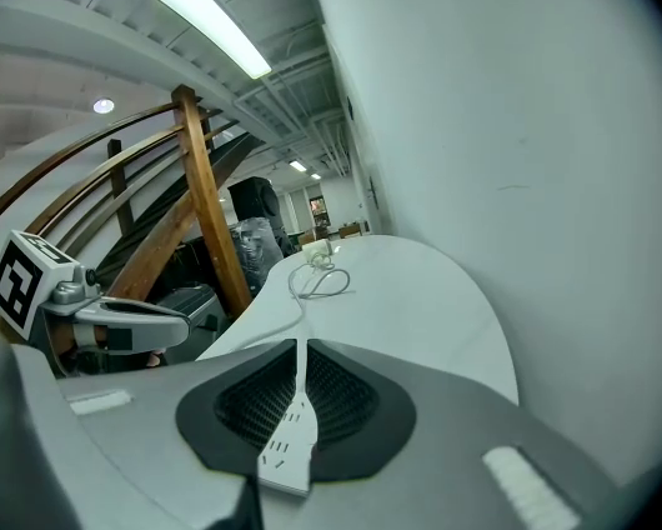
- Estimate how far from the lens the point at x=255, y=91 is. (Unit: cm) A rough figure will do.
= 132
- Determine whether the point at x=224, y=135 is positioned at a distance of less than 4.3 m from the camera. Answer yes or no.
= Yes
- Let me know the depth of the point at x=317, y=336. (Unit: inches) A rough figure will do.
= 12
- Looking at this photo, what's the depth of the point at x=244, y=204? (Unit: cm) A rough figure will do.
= 239
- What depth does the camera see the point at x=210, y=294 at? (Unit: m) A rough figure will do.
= 1.03
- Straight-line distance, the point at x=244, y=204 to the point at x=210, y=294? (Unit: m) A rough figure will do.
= 1.78
